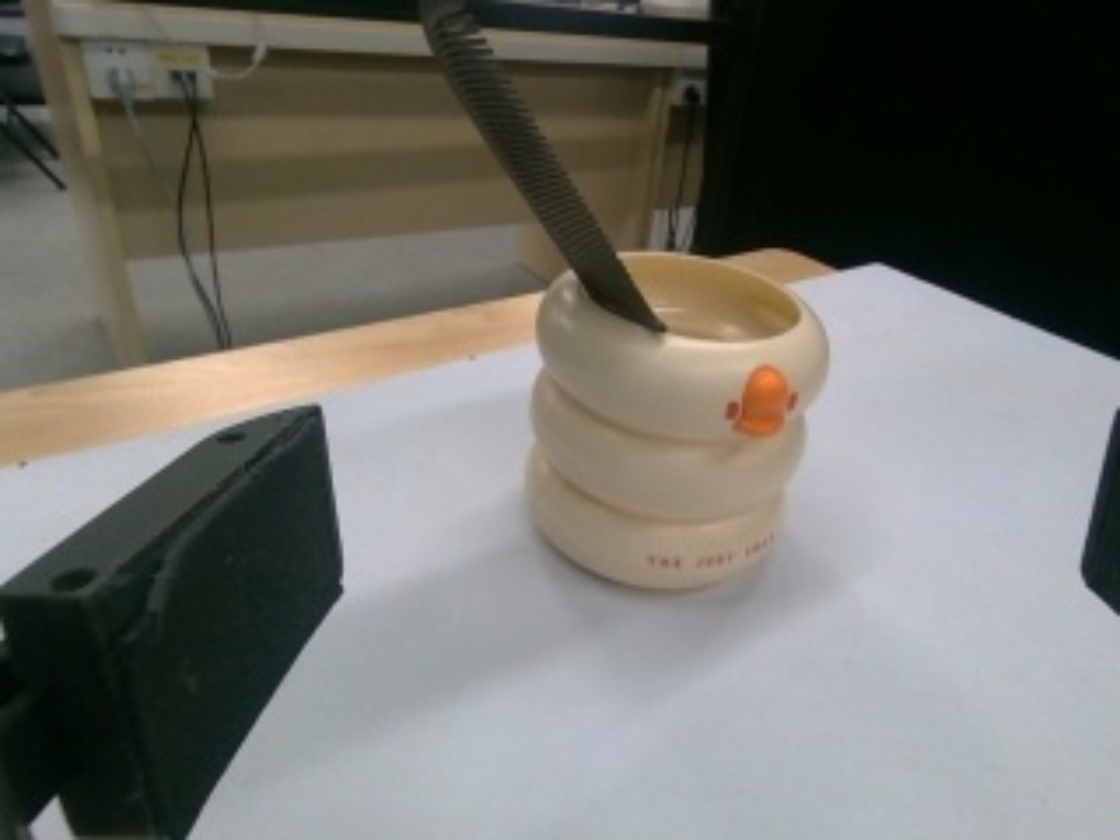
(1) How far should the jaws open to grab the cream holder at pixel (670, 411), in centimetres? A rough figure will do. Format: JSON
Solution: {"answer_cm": 10}
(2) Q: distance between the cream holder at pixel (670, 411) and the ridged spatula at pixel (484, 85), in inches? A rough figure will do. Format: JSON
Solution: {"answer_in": 4}
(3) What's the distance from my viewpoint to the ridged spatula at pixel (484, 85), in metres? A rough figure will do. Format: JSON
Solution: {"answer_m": 0.19}
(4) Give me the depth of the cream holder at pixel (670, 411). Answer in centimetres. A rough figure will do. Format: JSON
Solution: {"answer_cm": 23}
